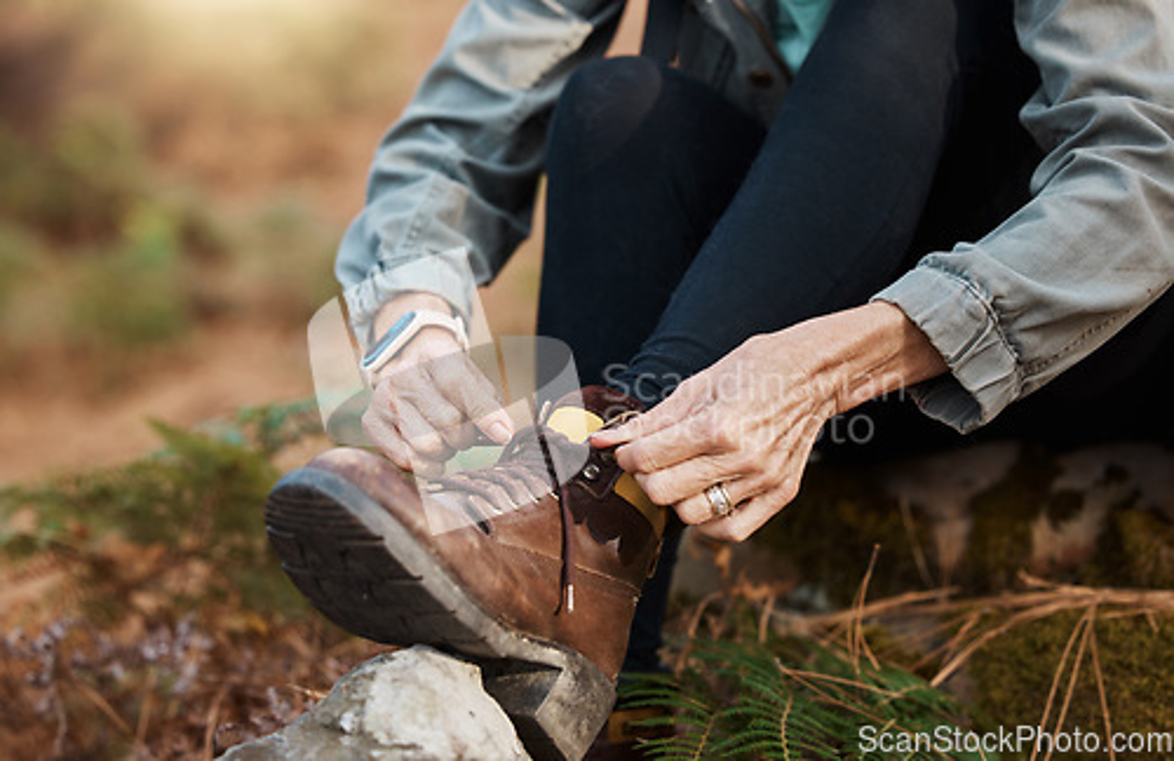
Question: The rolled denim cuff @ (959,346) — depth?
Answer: 29.8 inches.

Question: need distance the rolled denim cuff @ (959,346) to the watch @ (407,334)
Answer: 12.8 inches.

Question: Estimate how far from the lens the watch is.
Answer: 34.3 inches.

